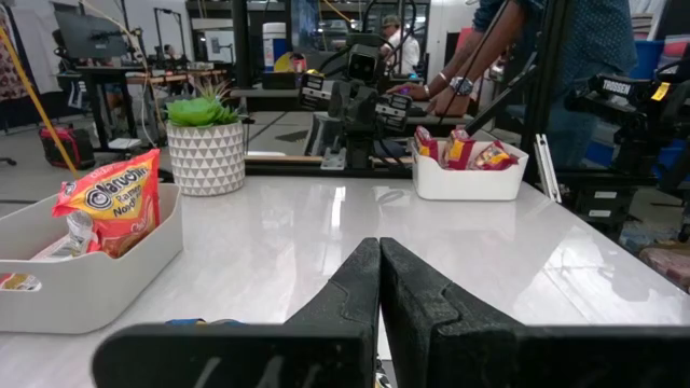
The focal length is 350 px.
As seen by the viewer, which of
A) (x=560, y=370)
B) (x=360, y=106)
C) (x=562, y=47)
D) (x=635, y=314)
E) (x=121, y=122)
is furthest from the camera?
(x=121, y=122)

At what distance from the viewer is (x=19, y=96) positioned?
471.5 cm

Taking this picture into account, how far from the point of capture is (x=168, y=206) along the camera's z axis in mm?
450

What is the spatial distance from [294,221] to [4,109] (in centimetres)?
607.4

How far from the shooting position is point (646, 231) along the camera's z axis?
89.40 inches

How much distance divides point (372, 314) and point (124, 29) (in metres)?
4.632

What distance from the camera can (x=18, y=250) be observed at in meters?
0.369

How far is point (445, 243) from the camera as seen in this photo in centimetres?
49.1

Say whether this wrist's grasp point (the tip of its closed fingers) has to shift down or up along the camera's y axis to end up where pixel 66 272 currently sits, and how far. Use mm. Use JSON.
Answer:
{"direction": "down", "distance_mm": 43}

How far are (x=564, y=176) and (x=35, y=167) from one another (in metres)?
4.550

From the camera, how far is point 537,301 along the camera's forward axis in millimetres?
371

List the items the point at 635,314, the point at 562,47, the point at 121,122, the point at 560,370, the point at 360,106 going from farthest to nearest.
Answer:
the point at 121,122, the point at 562,47, the point at 360,106, the point at 635,314, the point at 560,370

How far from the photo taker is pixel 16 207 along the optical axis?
2.581 m

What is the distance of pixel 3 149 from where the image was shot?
4.051 m

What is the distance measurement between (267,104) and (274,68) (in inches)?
9.25

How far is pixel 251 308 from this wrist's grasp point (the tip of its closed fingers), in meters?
0.286

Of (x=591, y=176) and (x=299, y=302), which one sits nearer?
(x=299, y=302)

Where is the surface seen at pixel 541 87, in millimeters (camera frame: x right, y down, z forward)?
(384, -217, 685)

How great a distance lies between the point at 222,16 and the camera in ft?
17.253

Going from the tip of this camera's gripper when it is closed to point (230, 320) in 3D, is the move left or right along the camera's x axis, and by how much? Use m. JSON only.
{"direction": "left", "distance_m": 0.123}

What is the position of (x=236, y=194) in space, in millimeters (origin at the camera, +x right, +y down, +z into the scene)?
(-211, -5, 660)

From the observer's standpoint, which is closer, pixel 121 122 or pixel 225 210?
pixel 225 210

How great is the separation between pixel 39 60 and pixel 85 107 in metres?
1.817

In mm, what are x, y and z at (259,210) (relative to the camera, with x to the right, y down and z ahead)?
(-150, 23, 590)

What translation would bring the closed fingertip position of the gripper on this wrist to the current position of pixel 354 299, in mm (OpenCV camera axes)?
(-9, 0, -43)

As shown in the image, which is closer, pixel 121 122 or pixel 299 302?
pixel 299 302

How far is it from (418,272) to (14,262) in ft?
1.148
